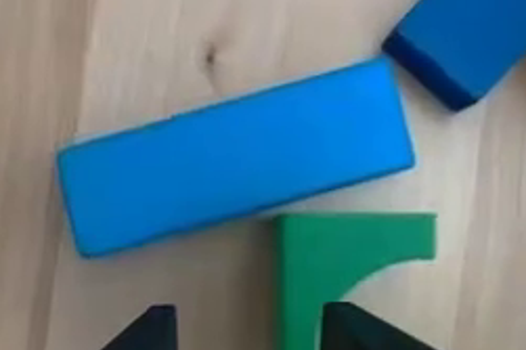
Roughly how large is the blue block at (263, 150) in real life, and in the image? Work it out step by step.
True span ≈ 7.5 cm
Opposite edges: (65, 206), (402, 111)
Span in the image = sqrt((402 - 65)^2 + (206 - 111)^2) = 350 px
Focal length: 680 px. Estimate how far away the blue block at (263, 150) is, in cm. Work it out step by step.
Distance from the camera = focal length * true span / span in the image = 680 * 7.5 / 350 = 14.6 cm
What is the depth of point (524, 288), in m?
0.155
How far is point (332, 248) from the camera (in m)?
0.138
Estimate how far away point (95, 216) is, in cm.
14.6
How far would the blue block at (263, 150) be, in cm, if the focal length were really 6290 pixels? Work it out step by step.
Distance from the camera = focal length * true span / span in the image = 6290 * 7.5 / 350 = 134.8 cm
